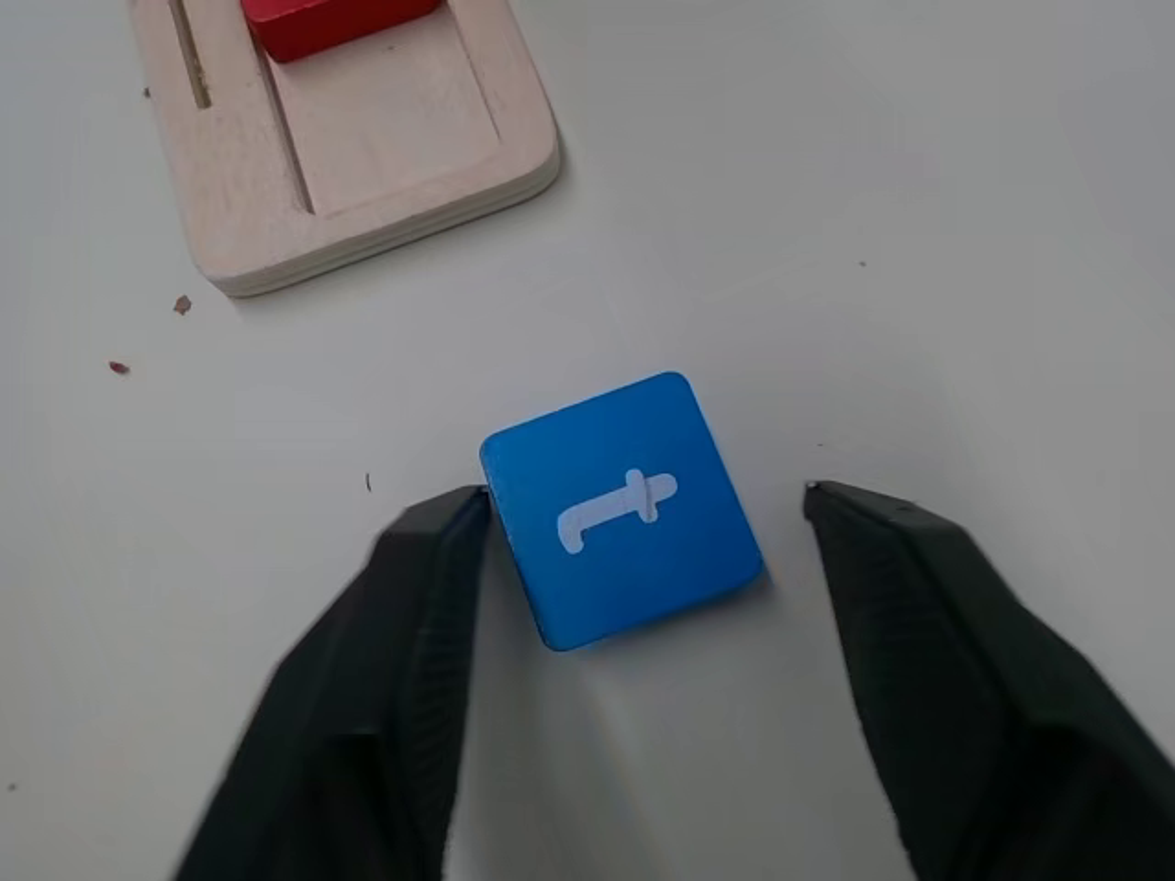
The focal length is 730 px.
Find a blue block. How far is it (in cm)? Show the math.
Location: (626, 524)
Opposite edges: (581, 402), (659, 618)
Apparent size = √((659 - 581)² + (618 - 402)²) = 230 px
True size ≈ 3.1 cm
Depth = focal length · true size / apparent size = 730 · 3.1 / 230 = 9.8 cm
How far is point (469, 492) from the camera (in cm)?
9.5
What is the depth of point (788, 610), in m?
0.105
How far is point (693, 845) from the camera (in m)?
0.096
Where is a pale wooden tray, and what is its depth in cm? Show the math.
Location: (316, 164)
Opposite edges: (168, 154), (530, 59)
Apparent size = √((530 - 168)² + (154 - 59)²) = 374 px
True size ≈ 6.4 cm
Depth = focal length · true size / apparent size = 730 · 6.4 / 374 = 12.5 cm
